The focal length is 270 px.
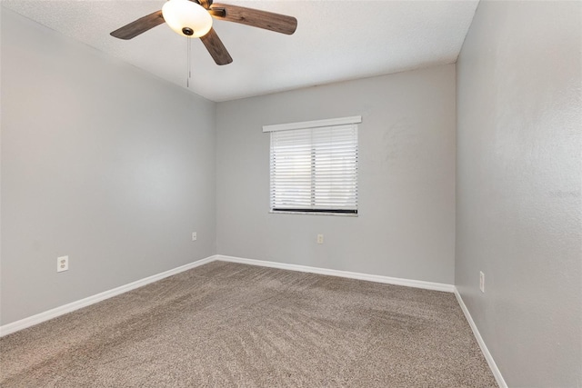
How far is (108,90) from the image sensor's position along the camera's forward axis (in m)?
2.64

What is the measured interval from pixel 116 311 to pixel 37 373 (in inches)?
31.8

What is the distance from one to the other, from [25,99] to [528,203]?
3.24 meters

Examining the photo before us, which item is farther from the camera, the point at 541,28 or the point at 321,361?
the point at 321,361

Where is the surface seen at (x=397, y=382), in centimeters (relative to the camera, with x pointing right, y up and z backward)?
(58, -103, -149)

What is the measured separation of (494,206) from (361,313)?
133cm

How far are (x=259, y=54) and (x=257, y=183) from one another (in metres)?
1.70

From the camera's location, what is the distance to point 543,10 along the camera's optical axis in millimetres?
1040

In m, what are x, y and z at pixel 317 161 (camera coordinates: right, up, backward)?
(0.34, 0.42, -3.47)

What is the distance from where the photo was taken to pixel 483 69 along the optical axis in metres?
1.79

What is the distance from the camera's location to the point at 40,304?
2164 mm

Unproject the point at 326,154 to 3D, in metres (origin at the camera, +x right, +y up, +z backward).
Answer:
(0.45, 0.50, -3.41)

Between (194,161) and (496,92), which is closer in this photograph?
(496,92)

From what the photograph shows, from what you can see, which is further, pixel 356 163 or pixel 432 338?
pixel 356 163

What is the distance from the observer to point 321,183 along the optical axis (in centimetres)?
346

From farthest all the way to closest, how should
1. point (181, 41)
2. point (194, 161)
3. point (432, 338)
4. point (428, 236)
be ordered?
point (194, 161), point (428, 236), point (181, 41), point (432, 338)

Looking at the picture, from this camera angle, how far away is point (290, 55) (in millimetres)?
2641

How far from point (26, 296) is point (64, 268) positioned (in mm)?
294

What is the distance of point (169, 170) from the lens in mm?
3305

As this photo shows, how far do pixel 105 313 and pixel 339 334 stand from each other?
1.95 metres

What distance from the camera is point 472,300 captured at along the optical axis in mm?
2047

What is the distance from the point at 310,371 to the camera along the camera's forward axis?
1.57 metres

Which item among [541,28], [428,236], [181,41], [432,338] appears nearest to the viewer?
[541,28]
